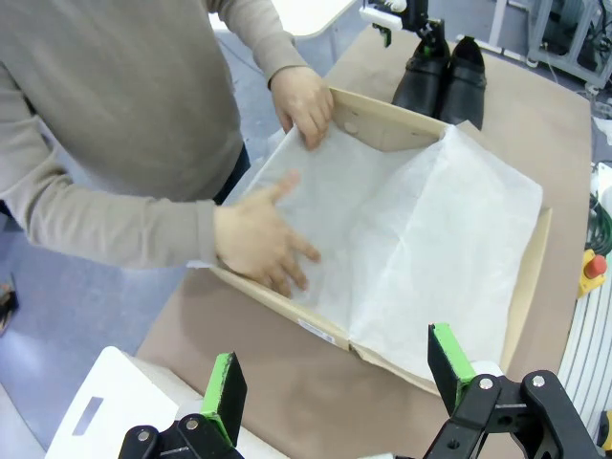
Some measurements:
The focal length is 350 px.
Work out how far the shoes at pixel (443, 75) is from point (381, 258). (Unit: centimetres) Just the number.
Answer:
41.4
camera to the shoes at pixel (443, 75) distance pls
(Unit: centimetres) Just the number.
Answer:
57.5
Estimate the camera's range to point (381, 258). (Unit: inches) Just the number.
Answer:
15.5
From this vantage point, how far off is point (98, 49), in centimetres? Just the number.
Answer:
35.9
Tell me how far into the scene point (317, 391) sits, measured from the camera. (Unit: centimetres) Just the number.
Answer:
44.8
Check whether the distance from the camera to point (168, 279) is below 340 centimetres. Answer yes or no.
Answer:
Yes.
